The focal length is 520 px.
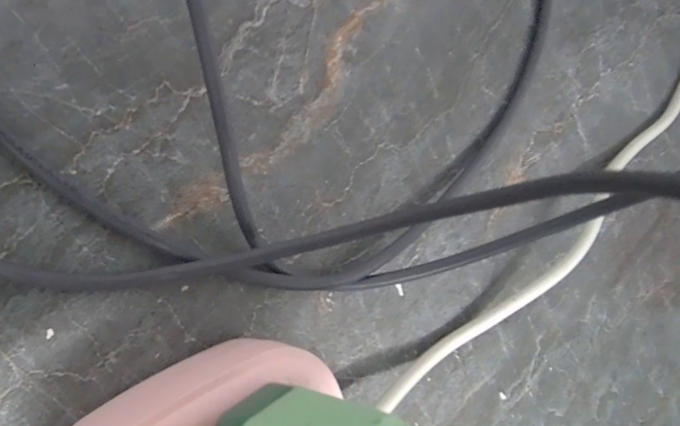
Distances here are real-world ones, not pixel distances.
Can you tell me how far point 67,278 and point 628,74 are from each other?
12.94 inches

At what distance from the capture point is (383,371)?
0.23 metres

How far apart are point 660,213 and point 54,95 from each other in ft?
1.15

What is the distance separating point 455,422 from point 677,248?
206mm

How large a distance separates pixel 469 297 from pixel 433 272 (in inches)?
1.57

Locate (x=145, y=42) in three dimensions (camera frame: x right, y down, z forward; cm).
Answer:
(-6.2, -5.2, 16.4)

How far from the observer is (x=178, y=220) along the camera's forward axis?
0.17 meters

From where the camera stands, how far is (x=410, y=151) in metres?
0.24

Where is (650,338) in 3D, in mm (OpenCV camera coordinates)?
(166, 70, 363)

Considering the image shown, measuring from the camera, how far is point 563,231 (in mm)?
312

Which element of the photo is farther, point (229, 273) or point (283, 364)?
point (229, 273)

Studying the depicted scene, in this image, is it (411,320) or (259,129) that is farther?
(411,320)

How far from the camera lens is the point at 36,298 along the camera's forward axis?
13.3cm

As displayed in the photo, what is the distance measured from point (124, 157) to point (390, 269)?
121mm

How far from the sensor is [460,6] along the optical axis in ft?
0.88

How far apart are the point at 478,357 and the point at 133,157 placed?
182 mm

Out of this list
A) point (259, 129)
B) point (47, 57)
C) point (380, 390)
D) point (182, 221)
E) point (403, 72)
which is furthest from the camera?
point (403, 72)

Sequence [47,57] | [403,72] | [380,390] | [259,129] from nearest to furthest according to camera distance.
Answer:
[47,57] < [259,129] < [380,390] < [403,72]

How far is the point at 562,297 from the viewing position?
0.31 meters

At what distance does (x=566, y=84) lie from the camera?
0.32 metres

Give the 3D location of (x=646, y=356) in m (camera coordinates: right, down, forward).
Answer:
(0.164, 0.079, 0.360)

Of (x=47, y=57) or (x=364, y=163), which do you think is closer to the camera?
(x=47, y=57)

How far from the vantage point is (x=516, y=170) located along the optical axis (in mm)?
288
